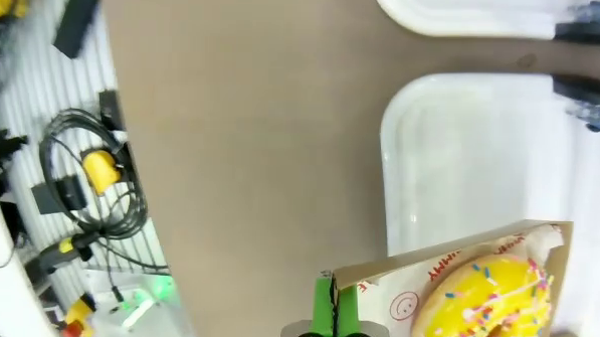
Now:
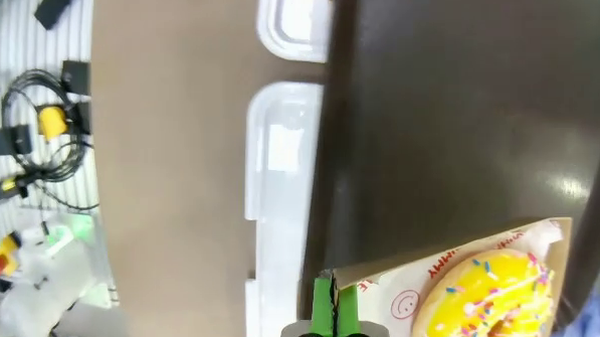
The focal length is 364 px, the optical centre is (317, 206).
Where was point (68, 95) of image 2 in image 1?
[114, 133]
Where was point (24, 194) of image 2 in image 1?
[86, 256]
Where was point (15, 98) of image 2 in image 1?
[53, 146]
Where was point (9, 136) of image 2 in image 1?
[56, 191]
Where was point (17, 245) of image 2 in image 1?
[91, 310]
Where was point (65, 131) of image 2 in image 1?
[119, 179]
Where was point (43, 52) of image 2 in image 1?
[74, 87]
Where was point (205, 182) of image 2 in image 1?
[321, 242]
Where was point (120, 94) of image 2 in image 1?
[169, 128]
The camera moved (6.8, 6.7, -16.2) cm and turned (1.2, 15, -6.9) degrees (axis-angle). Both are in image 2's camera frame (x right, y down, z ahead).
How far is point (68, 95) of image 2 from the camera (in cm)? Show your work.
In image 1: (114, 133)
Lens distortion: too large to triangulate
Depth by eye: about 54.4 cm
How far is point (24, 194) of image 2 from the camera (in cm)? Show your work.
In image 1: (86, 256)
Lens distortion: too large to triangulate
Depth by eye: about 59.4 cm
